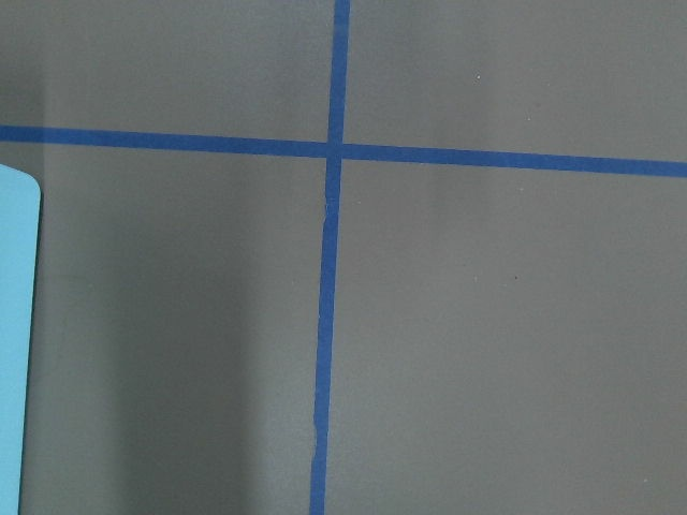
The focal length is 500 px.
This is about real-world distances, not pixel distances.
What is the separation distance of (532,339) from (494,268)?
5.8cm

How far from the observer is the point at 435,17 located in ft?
1.11

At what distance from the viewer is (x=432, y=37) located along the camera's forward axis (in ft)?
1.11

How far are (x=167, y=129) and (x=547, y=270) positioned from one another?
279 millimetres

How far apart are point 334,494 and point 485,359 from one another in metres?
0.14

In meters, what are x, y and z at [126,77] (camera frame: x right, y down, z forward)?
(-0.145, -0.119, 0.329)

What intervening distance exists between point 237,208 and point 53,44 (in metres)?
0.16

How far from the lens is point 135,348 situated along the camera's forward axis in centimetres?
33.7

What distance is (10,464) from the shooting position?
315mm

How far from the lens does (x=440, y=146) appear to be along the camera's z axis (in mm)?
341

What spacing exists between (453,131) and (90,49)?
24.9 centimetres

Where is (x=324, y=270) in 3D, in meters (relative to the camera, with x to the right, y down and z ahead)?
(-0.013, 0.011, 0.341)

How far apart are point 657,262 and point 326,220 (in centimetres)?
23.7

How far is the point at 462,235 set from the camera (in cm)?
34.5

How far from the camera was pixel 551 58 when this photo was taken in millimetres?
342

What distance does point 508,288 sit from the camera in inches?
13.69

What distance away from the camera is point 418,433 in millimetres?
349

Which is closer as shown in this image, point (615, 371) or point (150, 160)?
point (150, 160)

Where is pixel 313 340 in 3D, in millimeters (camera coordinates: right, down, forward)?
(-21, 59, 343)
